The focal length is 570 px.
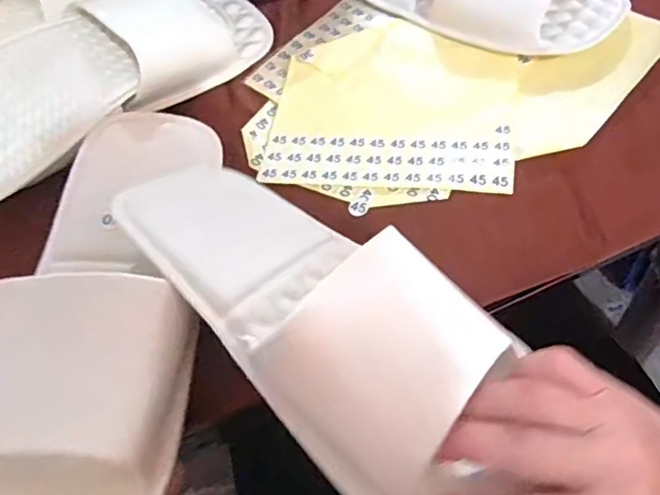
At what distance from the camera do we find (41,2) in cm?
44.3

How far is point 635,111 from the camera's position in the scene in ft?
1.155

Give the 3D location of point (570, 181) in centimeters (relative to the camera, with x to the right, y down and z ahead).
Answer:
(15.2, -4.1, 33.9)

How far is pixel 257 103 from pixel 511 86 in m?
0.183

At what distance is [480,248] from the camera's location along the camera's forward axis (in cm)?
33.5

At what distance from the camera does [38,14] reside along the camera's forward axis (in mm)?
440

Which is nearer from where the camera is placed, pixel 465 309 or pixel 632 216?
pixel 465 309

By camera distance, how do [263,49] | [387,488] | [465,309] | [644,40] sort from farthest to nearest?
[263,49] → [644,40] → [465,309] → [387,488]

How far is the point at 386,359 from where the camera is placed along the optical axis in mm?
251

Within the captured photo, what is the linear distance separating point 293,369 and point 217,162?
18.8 cm

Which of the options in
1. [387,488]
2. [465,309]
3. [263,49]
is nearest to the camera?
[387,488]

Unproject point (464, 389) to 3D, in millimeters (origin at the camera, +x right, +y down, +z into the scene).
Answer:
(60, 63, 251)

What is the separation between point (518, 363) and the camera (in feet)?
0.844

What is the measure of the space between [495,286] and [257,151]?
0.186 metres

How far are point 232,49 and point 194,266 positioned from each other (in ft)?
0.635

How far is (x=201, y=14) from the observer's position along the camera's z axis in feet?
1.402

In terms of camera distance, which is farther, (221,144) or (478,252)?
(221,144)

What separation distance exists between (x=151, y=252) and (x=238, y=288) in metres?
0.049

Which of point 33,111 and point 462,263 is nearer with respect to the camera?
point 462,263

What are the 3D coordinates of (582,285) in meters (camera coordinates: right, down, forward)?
(0.493, 0.077, 1.058)

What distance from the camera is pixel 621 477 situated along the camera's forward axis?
0.224 metres

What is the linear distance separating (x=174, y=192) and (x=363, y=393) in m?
0.179

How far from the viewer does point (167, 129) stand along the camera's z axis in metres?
0.396
